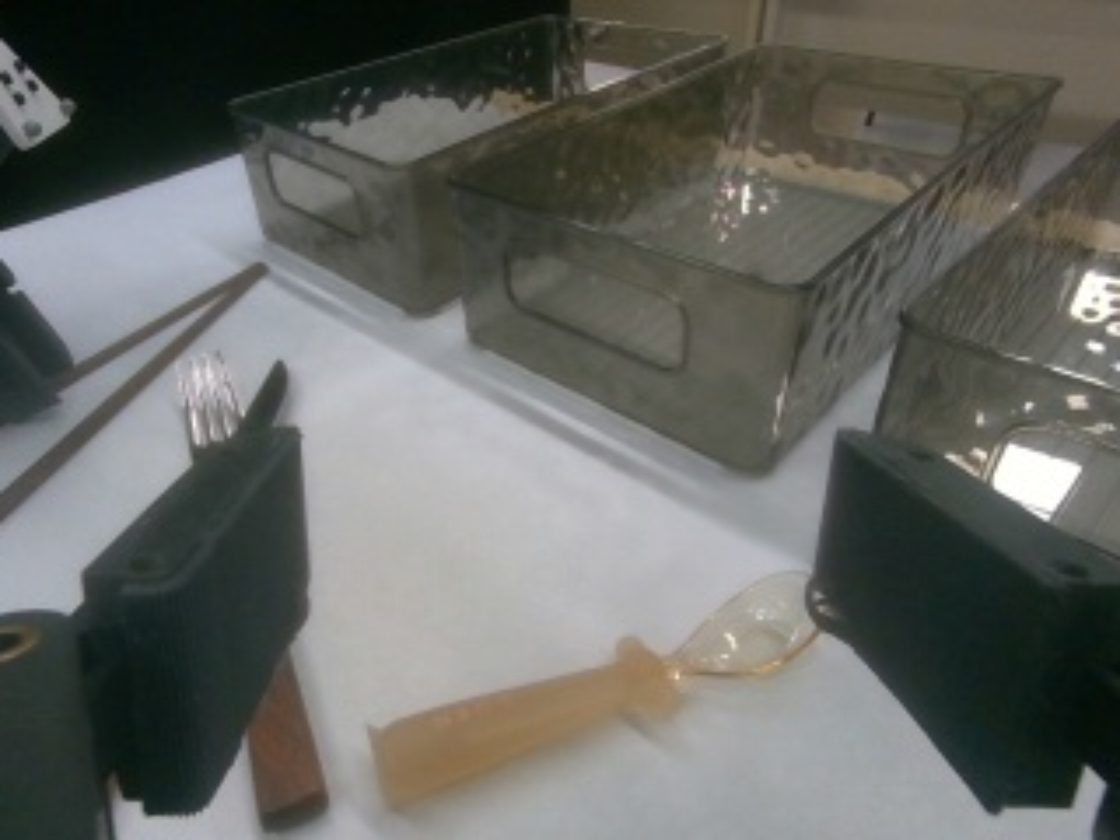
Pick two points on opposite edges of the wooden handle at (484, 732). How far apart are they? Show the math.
Real span ≈ 7.8 cm
Edge pixels: (379, 770), (666, 669)
Apparent span = √((666 - 379)² + (770 - 669)²) = 304 px
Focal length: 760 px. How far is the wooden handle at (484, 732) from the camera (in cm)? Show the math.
Depth = focal length · real span / apparent span = 760 · 7.8 / 304 = 19.5 cm
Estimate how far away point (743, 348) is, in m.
0.240
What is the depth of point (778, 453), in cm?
26.6
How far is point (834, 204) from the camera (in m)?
0.437
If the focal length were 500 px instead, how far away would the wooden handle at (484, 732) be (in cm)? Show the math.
Depth = focal length · real span / apparent span = 500 · 7.8 / 304 = 12.8 cm
